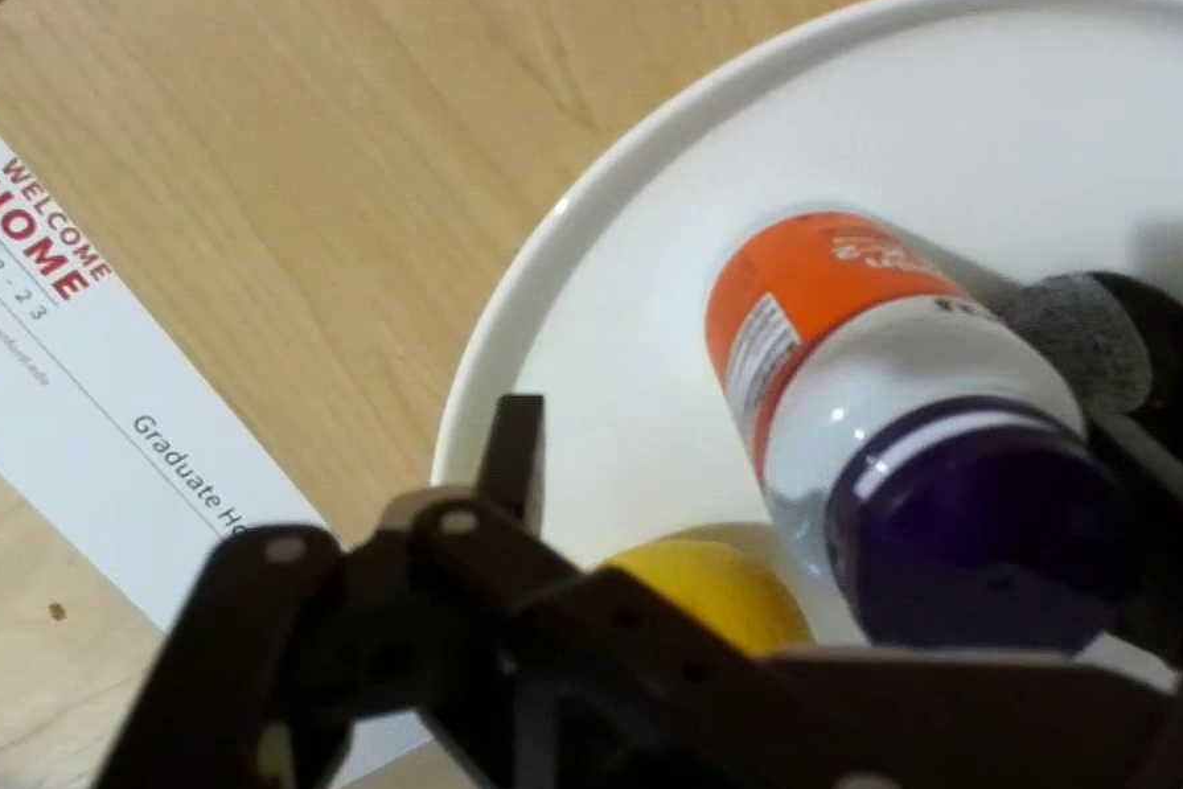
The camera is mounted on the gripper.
> To crop this photo so the lemon stays in but the bottle @ <947, 501> is cut off, which side should I trim from, left or right?
right
> To slide the lemon away from the bottle @ <947, 501>, which way do I push it, left or right, from the camera's view?
left
> Assuming they are the same real size, which would fill more of this camera's frame, the lemon or the bottle @ <947, 501>?
the bottle
